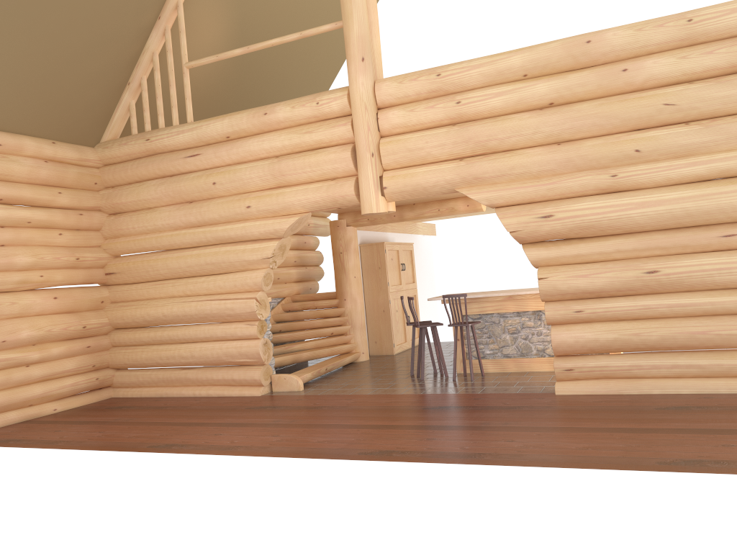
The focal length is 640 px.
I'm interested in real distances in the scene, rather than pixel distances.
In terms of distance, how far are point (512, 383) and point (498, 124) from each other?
3.61 meters

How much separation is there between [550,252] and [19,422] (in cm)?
806

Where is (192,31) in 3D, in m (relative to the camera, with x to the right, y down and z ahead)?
(-3.15, -4.39, 11.43)

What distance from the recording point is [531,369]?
32.6 ft

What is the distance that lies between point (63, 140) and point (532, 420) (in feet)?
28.5

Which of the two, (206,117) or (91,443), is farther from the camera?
(206,117)

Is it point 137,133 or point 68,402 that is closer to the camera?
point 68,402

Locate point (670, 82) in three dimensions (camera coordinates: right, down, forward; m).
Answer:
(3.63, -2.33, 7.68)

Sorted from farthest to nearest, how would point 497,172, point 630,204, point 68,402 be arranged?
1. point 68,402
2. point 497,172
3. point 630,204

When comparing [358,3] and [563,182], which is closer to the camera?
[563,182]

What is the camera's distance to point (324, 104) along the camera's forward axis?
9399mm

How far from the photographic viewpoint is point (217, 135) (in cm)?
1024

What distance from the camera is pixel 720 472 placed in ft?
15.7

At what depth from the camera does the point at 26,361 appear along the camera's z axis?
31.9 feet

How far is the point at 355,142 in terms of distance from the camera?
9134mm

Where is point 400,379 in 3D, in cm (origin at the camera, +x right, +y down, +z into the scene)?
(52, 166, 1035)

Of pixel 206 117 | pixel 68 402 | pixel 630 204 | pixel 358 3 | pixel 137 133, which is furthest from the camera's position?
pixel 206 117

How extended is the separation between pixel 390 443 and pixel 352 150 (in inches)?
178

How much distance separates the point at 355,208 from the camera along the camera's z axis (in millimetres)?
12358

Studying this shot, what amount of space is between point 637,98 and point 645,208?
1.34 m

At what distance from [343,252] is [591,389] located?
6.32 meters

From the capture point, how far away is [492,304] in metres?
10.2

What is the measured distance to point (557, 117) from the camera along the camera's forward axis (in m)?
8.04
